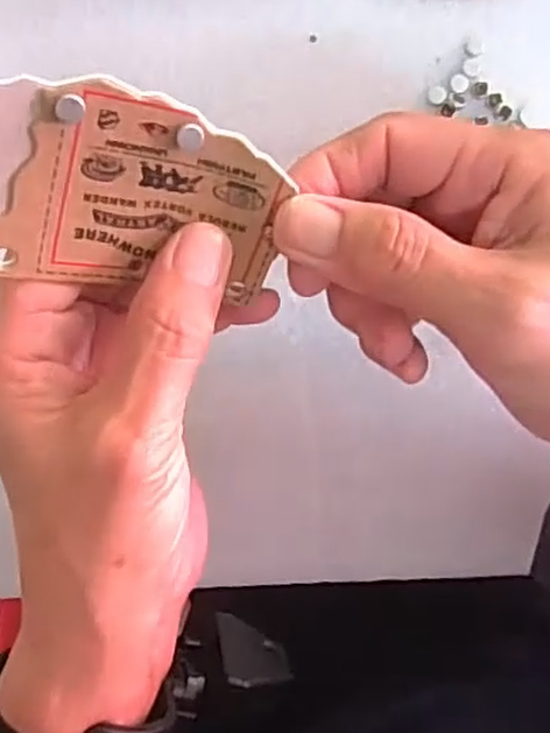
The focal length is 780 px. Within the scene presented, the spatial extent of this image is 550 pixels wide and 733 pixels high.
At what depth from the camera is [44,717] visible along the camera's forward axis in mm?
222

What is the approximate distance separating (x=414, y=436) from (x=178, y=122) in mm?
155

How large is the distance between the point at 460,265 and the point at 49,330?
0.362ft

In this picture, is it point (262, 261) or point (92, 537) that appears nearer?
point (92, 537)

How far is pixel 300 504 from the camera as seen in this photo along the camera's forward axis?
11.78 inches

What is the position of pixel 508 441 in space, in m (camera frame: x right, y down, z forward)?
(0.082, 0.026, 0.284)

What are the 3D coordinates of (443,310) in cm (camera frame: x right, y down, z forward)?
(4.2, -1.4, 19.8)

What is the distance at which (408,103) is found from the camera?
295 millimetres

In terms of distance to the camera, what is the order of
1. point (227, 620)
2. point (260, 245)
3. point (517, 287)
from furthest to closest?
point (227, 620) → point (260, 245) → point (517, 287)

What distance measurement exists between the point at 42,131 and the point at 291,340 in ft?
0.455

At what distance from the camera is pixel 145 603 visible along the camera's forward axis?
0.215 metres

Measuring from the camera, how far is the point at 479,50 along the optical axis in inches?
11.53

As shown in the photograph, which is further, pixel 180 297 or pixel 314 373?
pixel 314 373

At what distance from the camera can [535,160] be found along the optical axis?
20.1cm

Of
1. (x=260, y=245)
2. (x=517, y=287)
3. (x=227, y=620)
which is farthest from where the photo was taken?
(x=227, y=620)

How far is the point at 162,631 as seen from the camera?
9.14 inches

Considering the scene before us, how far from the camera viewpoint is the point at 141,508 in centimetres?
20.1

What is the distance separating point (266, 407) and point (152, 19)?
160 mm

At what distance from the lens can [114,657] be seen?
21.6 cm

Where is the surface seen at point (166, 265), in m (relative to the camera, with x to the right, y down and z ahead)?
(-0.029, -0.027, 0.205)

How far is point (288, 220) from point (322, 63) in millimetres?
123
